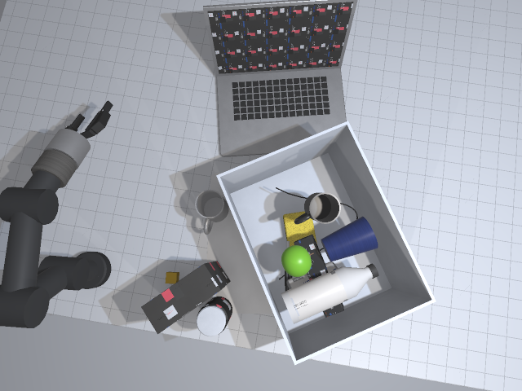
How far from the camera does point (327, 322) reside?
830 mm

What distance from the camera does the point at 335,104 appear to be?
966 mm

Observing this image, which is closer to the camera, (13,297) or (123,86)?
(13,297)

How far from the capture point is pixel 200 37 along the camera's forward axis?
1.013m

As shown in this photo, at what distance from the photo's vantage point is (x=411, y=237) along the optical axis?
920mm

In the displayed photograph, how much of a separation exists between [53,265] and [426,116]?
998 millimetres

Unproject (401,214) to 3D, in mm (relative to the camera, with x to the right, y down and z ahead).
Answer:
(373, 51, 929)

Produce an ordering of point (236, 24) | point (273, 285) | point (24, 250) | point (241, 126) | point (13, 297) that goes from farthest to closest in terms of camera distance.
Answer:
point (241, 126)
point (273, 285)
point (236, 24)
point (24, 250)
point (13, 297)

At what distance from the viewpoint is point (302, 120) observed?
959 millimetres

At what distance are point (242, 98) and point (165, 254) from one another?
469 mm

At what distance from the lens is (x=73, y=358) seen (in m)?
1.517

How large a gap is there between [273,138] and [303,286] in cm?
40.5

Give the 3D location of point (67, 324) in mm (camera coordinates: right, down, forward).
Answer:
(-850, 567, 1539)

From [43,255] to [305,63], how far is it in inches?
34.02

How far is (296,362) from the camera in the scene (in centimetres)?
66.6

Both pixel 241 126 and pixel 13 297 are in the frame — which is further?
pixel 241 126

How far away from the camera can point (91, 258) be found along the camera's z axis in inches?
34.76

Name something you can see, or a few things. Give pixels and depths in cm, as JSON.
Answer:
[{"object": "box", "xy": [185, 296], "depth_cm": 69.8}, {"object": "jar", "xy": [214, 316], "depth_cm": 75.0}]
